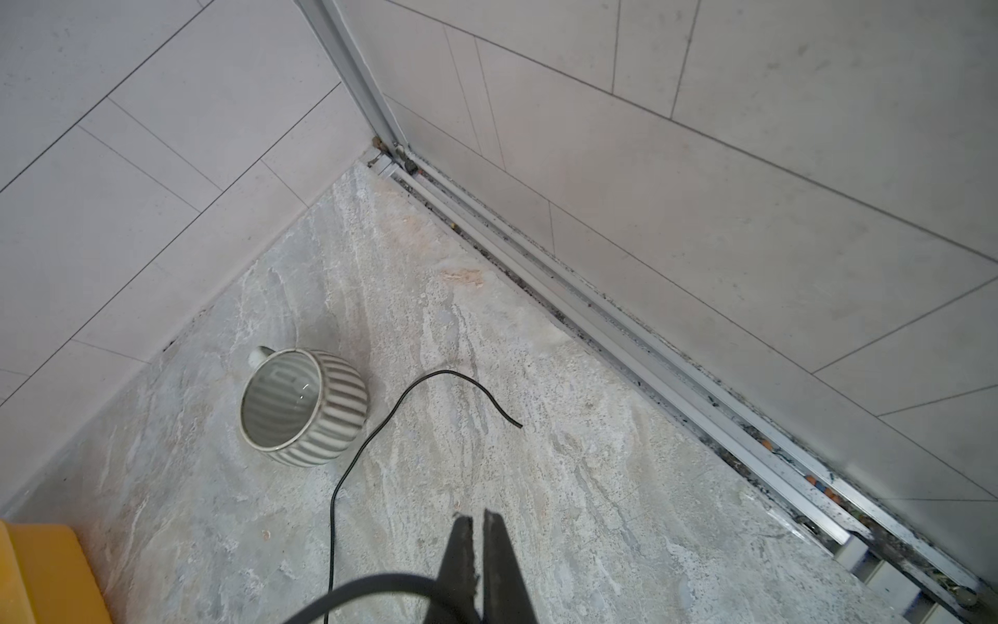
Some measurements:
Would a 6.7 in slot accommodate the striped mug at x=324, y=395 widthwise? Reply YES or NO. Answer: YES
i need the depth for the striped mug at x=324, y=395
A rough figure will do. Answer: It's 29 cm away.
